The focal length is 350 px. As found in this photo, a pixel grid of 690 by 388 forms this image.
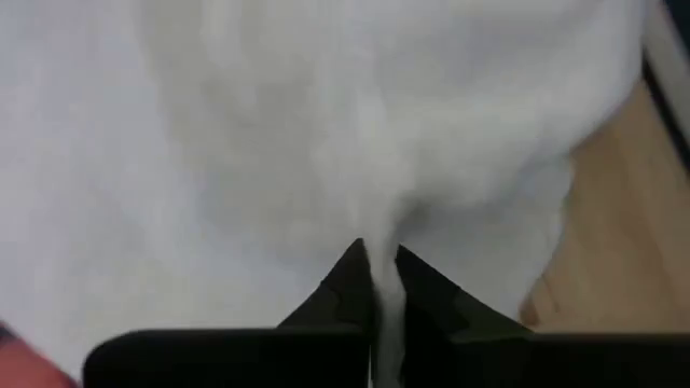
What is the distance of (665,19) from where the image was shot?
195 millimetres

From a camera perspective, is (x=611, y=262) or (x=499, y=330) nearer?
(x=499, y=330)

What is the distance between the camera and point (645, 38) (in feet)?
0.684

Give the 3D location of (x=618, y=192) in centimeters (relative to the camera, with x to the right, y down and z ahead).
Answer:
(15.8, -0.2, 20.1)

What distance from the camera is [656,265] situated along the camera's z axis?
192mm

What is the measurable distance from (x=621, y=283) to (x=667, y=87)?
118mm

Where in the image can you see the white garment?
(384, 243)

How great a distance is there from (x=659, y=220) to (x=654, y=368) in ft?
0.718

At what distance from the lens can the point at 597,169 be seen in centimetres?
20.4

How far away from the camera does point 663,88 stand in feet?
0.670

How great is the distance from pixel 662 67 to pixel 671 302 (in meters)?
0.134

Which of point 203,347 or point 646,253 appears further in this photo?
point 646,253

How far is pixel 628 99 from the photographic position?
0.699 ft

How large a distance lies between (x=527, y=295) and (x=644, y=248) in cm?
7.3

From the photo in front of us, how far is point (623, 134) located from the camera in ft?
0.684

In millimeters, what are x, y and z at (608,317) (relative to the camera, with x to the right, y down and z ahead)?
(142, 66, 187)

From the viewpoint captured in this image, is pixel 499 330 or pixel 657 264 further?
pixel 657 264

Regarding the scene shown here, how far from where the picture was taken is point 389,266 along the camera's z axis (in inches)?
3.63
